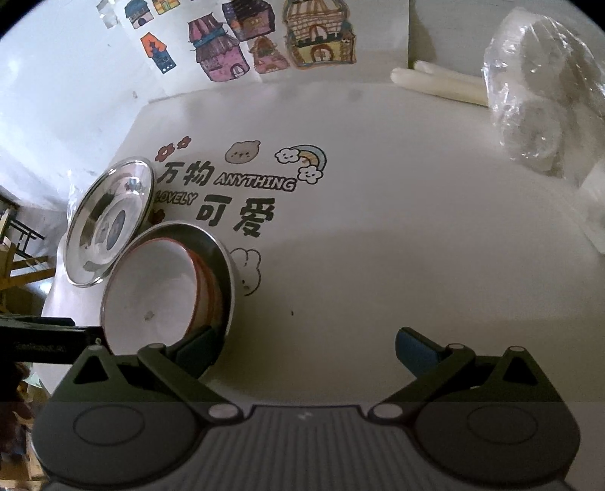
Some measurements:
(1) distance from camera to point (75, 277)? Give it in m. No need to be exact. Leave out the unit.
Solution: 0.23
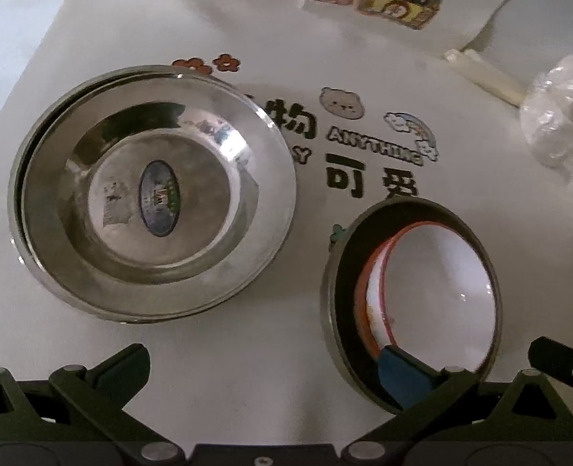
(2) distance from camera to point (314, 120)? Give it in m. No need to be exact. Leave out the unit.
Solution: 0.27
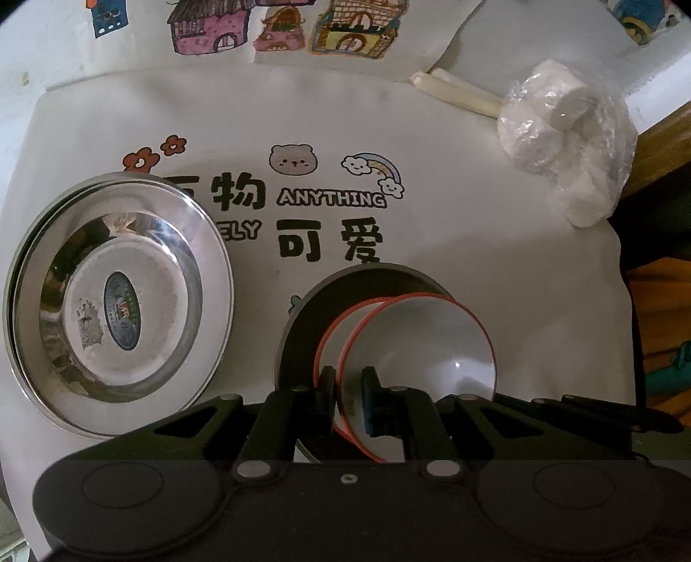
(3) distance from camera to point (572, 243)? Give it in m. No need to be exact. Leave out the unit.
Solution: 0.35
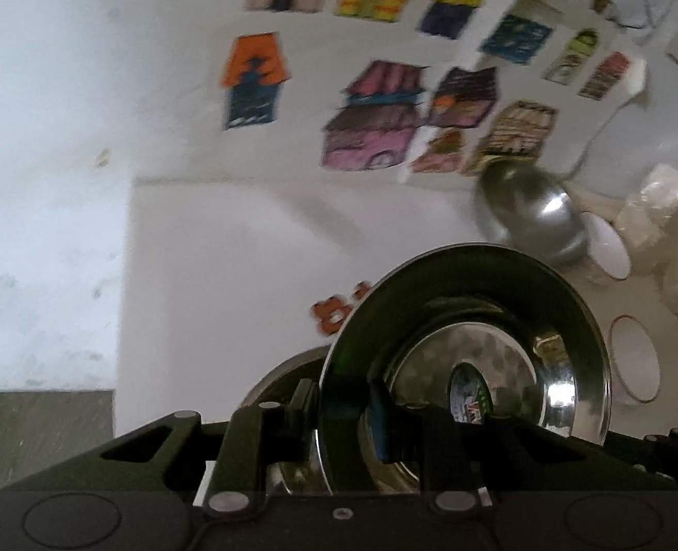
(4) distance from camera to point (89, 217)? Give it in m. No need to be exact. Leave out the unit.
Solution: 0.31
